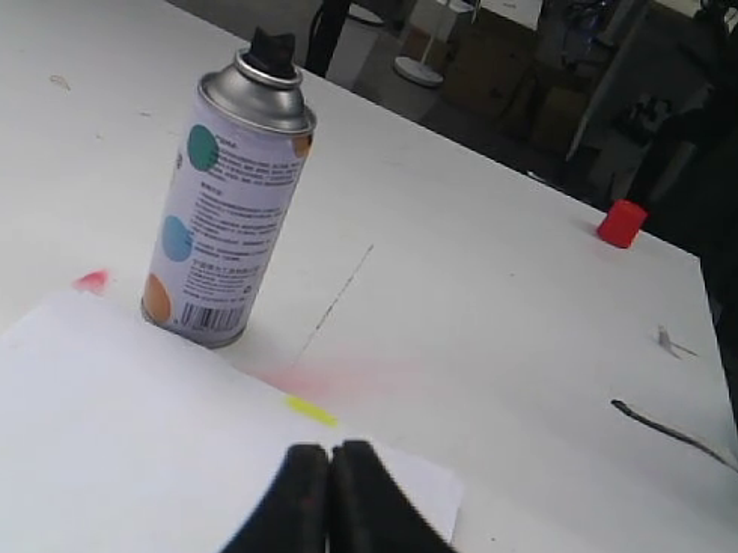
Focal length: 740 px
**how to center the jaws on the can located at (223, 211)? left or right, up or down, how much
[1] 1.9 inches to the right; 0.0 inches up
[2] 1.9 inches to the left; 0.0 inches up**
[2] 1.9 inches to the left; 0.0 inches up

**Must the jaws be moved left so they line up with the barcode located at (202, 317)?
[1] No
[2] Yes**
[2] Yes

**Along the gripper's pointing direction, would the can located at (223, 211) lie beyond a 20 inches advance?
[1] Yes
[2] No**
[2] No

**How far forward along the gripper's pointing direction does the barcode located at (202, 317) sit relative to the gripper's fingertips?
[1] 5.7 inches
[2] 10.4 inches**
[2] 10.4 inches

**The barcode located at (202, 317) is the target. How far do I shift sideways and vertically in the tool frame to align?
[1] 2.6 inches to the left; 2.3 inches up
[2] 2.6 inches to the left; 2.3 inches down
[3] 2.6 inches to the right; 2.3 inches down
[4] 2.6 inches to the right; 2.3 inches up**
[2] 2.6 inches to the left; 2.3 inches down

